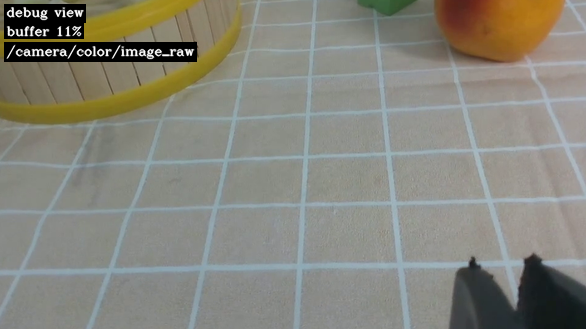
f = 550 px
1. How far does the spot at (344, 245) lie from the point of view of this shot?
27.9 cm
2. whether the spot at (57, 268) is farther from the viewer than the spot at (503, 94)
no
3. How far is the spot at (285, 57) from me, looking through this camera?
41.3 cm
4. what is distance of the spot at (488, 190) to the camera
29.6 cm
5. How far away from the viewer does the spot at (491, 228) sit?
27.7 cm
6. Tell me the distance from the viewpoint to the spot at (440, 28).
38.3 cm
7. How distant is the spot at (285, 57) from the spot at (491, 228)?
20.4 cm
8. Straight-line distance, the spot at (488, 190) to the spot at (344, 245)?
8.3 cm
